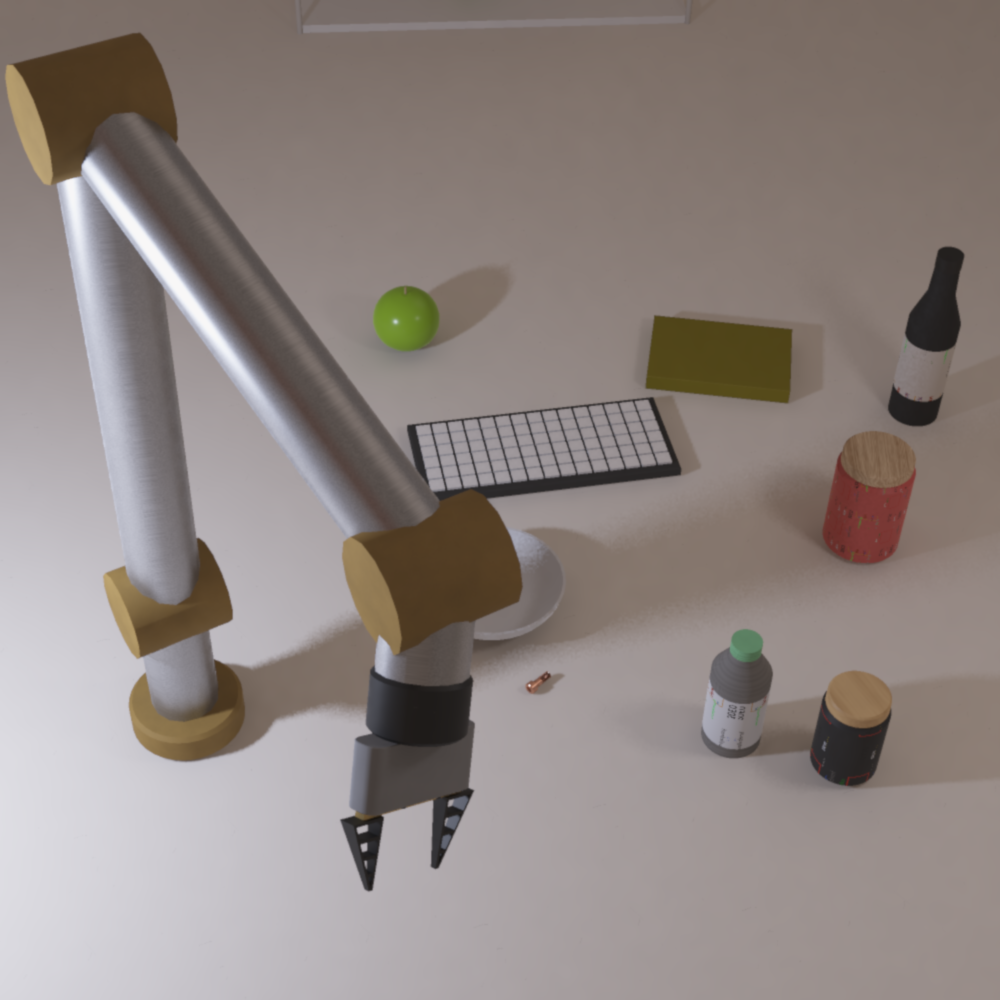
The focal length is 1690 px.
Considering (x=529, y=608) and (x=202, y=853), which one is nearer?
(x=202, y=853)

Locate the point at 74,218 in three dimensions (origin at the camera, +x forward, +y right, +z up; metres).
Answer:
(1.224, -0.308, 0.204)

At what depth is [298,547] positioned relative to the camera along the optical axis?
1.87 meters

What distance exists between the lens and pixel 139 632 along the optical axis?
1521 millimetres

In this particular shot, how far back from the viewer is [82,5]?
274.9cm

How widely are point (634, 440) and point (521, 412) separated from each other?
14.1 centimetres

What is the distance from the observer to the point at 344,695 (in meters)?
1.72

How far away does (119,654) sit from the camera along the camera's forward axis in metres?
1.75

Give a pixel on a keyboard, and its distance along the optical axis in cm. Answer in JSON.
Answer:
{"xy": [544, 449], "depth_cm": 196.6}

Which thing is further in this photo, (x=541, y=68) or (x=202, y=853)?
(x=541, y=68)

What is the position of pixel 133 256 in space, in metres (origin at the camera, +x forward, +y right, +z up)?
(1.251, -0.271, 0.180)

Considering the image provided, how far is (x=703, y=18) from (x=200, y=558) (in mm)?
1585

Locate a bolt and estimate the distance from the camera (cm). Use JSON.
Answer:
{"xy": [537, 682], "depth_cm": 172.2}

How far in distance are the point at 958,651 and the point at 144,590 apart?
84.4 centimetres

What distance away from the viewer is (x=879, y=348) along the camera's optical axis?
2139mm

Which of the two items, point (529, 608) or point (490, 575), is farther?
point (529, 608)

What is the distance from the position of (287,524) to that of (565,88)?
1012 millimetres

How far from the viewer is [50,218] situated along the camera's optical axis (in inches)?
91.13

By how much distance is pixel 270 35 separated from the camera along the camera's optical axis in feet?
8.82
